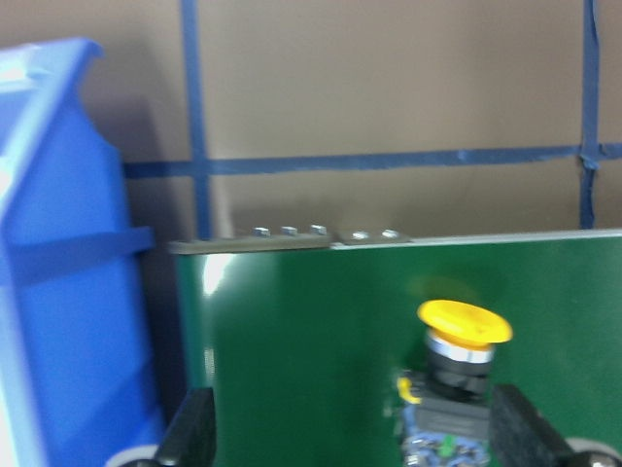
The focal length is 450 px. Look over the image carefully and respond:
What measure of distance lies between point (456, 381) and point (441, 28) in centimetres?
20.6

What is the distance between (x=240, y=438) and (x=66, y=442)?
8.2 cm

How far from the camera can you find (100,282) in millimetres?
225

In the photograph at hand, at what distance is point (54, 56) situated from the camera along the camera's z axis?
22.5cm

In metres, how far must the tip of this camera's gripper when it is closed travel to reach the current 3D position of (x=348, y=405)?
0.071

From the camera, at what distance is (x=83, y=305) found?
20.2 centimetres

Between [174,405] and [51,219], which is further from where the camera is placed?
[174,405]

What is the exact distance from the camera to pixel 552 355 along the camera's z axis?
8.70 inches

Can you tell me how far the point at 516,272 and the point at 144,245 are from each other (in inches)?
8.31

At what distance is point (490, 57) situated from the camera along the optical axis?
27.7 cm

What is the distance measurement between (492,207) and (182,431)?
23.3 cm

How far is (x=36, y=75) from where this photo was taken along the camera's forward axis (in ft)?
0.718

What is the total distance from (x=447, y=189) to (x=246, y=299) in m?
0.147

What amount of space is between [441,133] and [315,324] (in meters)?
0.146

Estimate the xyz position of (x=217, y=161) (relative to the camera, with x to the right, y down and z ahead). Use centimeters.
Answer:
(-6.1, -4.7, 28.7)

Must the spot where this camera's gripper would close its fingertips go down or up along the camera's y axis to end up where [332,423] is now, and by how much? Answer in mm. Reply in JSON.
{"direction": "down", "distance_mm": 37}

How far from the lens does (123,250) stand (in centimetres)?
24.9

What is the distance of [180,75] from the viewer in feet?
0.926

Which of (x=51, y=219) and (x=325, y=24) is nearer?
(x=51, y=219)

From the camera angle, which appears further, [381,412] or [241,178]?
[241,178]

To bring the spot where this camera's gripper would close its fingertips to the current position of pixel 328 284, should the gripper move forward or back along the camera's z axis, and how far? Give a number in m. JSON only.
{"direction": "forward", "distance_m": 0.060}

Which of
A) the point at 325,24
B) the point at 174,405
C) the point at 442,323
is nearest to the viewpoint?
the point at 442,323

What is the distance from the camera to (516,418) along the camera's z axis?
0.408ft

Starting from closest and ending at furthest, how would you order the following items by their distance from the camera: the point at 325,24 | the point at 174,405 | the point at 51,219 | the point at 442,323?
the point at 51,219, the point at 442,323, the point at 325,24, the point at 174,405

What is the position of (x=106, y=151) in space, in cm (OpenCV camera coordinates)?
(-12.1, -4.9, 26.2)

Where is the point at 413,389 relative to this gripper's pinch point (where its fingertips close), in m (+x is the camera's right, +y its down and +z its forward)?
(0.036, 0.017, 0.056)

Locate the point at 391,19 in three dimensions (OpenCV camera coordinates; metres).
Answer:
(0.047, -0.132, 0.276)
